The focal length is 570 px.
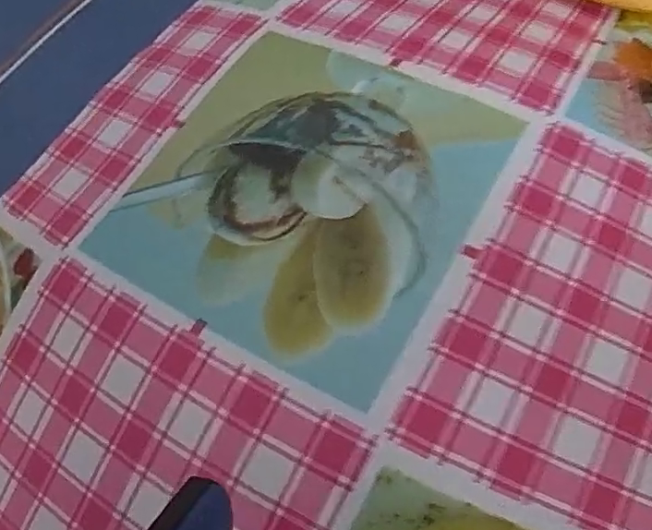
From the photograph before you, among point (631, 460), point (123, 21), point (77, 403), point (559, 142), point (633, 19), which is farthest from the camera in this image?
point (123, 21)

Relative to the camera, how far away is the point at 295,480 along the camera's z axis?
0.141 metres

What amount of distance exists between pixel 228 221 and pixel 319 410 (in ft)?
0.224

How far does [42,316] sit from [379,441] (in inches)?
4.64

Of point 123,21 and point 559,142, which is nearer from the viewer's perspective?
point 559,142

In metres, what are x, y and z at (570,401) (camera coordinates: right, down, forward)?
(0.066, 0.038, 0.142)

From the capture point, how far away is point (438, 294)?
0.530 ft

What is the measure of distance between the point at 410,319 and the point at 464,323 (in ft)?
0.051

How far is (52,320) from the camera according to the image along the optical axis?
0.565ft

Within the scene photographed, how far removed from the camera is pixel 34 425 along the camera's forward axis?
6.18 inches

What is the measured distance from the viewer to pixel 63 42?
0.806ft

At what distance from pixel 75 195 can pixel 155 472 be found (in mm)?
105

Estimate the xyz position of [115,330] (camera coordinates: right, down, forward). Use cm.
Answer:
(-6.6, 1.8, 16.8)

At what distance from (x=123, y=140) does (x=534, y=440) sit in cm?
17.6

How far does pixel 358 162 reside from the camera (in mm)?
187

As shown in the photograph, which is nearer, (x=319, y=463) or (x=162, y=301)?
(x=319, y=463)

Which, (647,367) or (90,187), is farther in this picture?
(90,187)

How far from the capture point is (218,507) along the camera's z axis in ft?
0.337

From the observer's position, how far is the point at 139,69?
22.4 centimetres

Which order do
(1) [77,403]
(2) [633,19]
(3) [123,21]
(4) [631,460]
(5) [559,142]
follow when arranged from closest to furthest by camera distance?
(4) [631,460] < (1) [77,403] < (5) [559,142] < (2) [633,19] < (3) [123,21]

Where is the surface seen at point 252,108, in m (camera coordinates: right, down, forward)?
(-0.029, -0.057, 0.203)

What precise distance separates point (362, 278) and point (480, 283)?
0.114ft

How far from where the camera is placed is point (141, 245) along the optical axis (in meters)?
0.181
